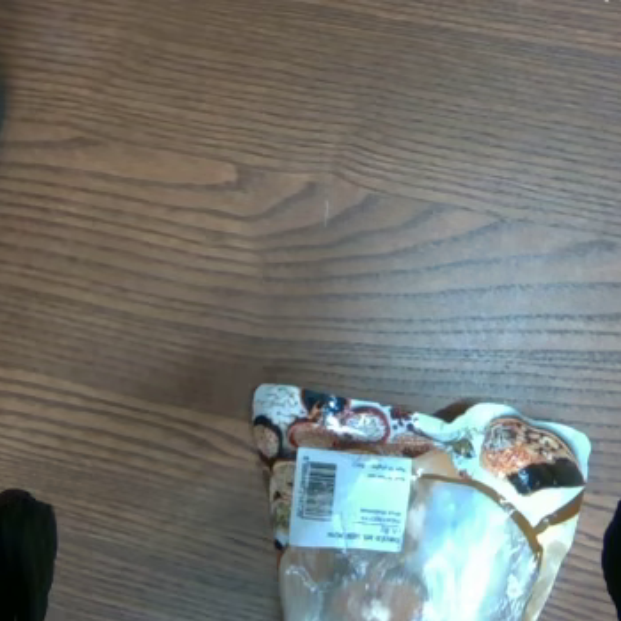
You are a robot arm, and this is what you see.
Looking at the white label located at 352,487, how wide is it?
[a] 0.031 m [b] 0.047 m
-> b
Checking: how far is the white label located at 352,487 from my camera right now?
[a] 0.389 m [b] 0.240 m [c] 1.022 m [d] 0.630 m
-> b
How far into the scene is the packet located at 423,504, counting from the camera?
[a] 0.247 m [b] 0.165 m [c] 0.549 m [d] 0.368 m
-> a
